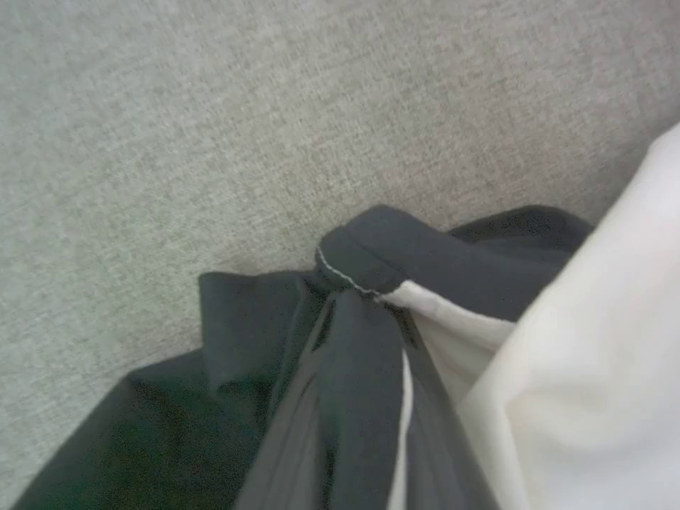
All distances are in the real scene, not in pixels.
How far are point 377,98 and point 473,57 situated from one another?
3.6cm

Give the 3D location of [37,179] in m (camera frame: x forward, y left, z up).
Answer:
(0.124, 0.102, 0.025)

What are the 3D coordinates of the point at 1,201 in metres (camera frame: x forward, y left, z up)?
(0.125, 0.115, 0.018)

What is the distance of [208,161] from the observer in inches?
4.64

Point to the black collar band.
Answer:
[409, 248]

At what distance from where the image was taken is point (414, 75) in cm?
11.3

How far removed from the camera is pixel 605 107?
0.356 ft

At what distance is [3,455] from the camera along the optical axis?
12.6 cm

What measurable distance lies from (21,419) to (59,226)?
0.220ft

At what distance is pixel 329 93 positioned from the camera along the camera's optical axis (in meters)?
0.115

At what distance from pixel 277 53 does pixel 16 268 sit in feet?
0.372

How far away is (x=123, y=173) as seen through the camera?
12.1 centimetres

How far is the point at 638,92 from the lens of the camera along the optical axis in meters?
0.108

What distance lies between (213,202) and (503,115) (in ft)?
0.328

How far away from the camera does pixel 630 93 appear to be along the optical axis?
108 millimetres
